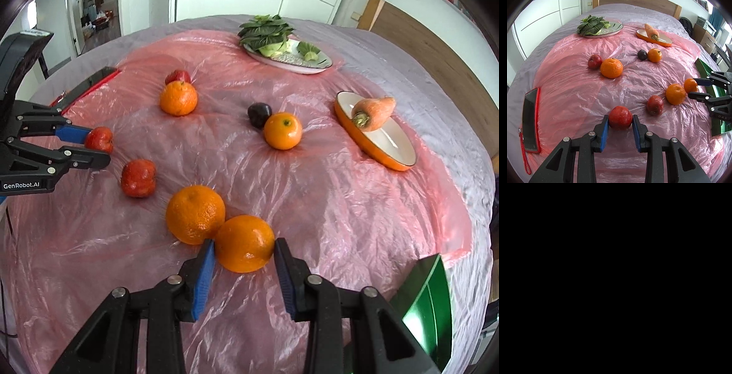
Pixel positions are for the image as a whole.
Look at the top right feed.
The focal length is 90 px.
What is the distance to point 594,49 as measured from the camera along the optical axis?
19.9cm

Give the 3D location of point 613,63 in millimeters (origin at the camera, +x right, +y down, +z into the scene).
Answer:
(-12, -60, 155)

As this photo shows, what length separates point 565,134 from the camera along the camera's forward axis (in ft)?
0.348

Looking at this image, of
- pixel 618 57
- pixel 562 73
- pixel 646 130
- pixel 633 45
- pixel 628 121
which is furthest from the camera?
pixel 633 45

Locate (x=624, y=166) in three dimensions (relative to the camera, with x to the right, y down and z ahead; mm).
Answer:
(6, 100, 91)

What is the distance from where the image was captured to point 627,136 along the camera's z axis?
0.115m

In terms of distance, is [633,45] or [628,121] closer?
[628,121]

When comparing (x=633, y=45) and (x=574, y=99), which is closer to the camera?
(x=574, y=99)

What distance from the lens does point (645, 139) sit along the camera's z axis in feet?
0.235

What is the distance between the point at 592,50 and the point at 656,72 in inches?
6.70

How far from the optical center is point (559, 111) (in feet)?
0.399

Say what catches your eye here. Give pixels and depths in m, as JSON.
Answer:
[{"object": "red apple", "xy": [620, 117], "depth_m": 0.102}]

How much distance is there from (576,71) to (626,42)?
0.558 ft

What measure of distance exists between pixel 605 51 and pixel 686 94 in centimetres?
22.7

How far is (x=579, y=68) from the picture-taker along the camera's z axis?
167 millimetres

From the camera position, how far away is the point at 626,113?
107 mm

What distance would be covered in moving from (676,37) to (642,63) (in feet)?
1.136

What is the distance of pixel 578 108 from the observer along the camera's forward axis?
12.7cm
